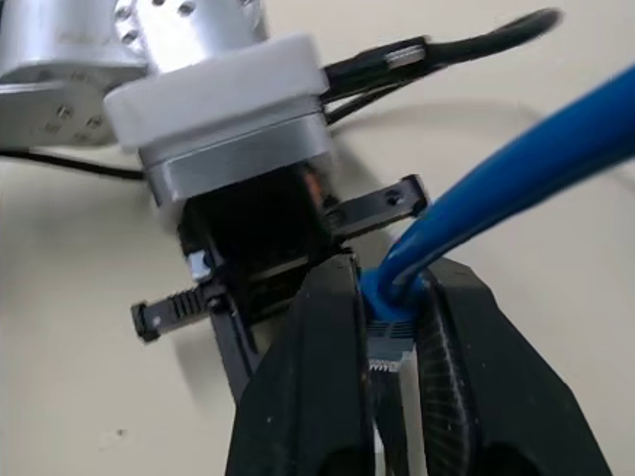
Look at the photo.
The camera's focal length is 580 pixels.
Estimate how far from the lens the spot at pixel (3, 141) is. Answer: approximately 23.6 centimetres
I'd like the distance from the camera to the spot at pixel (456, 189). Answer: approximately 6.0 centimetres
What's the distance between the spot at pixel (456, 189) and the spot at pixel (474, 343)? Answer: approximately 2.1 centimetres
How far are the spot at pixel (6, 44) and the spot at pixel (477, 206) from each other? Answer: approximately 20.9 centimetres
The spot at pixel (3, 141) from the spot at pixel (256, 19), distance? Answer: approximately 12.0 centimetres
The spot at pixel (474, 343) or the spot at pixel (256, 19): which one is farther away from the camera? Answer: the spot at pixel (256, 19)
What's the depth of the spot at pixel (6, 44) in this frame? Answer: approximately 20.7 centimetres
